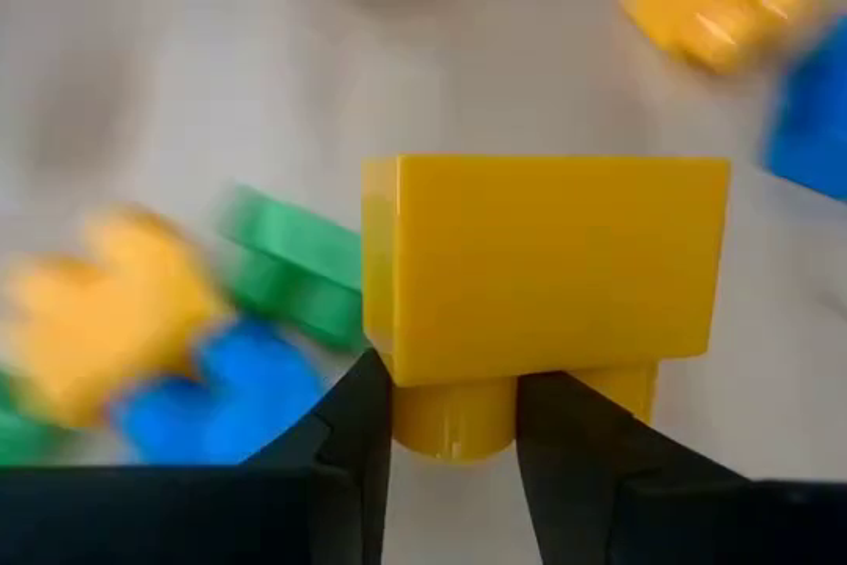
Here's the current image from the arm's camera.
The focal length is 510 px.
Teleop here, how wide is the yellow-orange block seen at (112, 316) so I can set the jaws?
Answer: 2.6 inches or so.
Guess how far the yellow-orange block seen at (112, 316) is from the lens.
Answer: Depth: 6.6 inches.
